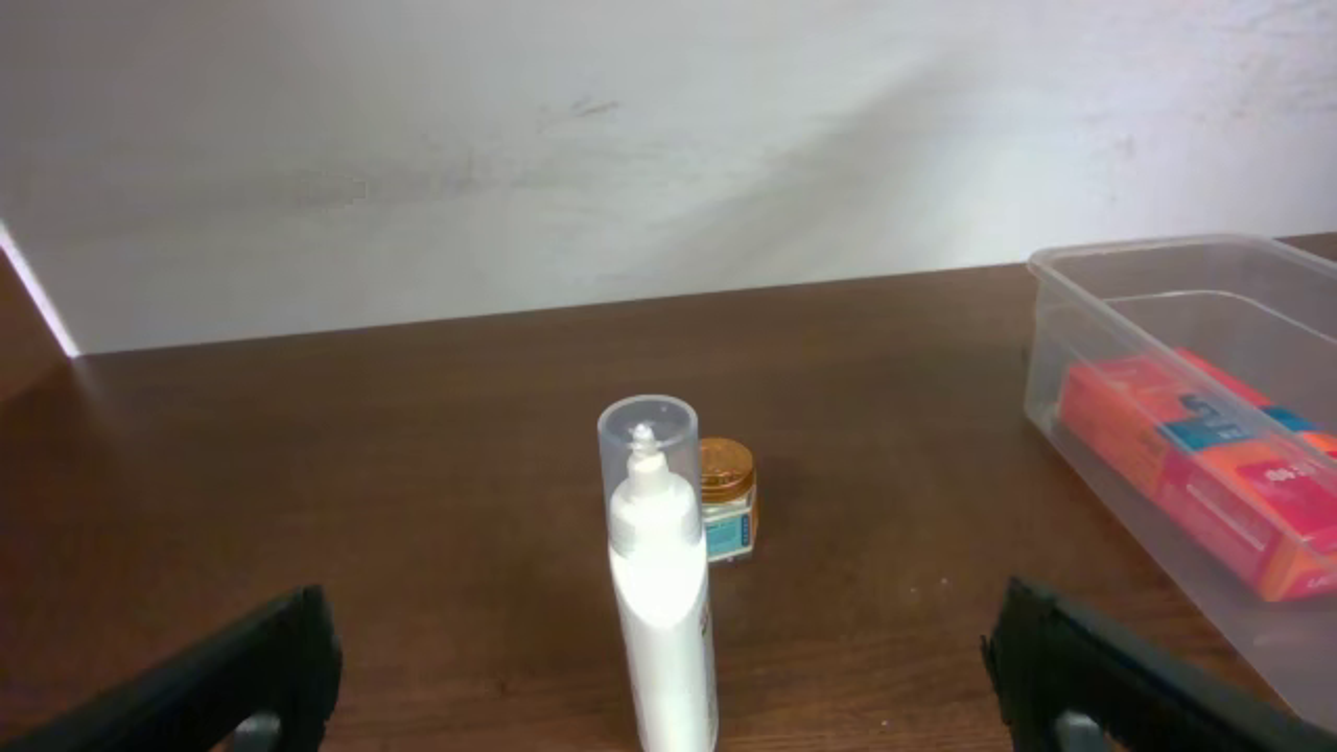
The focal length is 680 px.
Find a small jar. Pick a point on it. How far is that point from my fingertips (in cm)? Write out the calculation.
Where the fingertips would meet: pixel (663, 617), depth ≈ 9.5 cm
Small jar: pixel (725, 458), depth ≈ 31.7 cm
Ahead = object depth − fingertip depth = 31.7 − 9.5 = 22.2 cm
Right of the fingertips ≈ 2.7 cm
Down from the fingertips ≈ 0.4 cm
Distance = √(ahead² + right² + down²) = √(22.2² + 2.7² + 0.4²) = 22.4 cm
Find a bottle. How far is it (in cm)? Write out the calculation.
Position in the image: (648, 425)
Edge pixels: (612, 578), (707, 571)
Span in pixels = √((707 − 612)² + (578 − 571)²) = 95 px
Physical span ≈ 2.8 cm
Distance = focal length × physical span / span in pixels = 680 × 2.8 / 95 = 20.0 cm
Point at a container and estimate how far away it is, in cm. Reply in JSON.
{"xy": [1204, 312], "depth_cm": 39.9}
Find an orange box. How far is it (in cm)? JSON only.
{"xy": [1246, 500], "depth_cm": 25.4}
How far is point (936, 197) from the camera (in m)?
0.60
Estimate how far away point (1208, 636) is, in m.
0.28
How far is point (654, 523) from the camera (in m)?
0.19
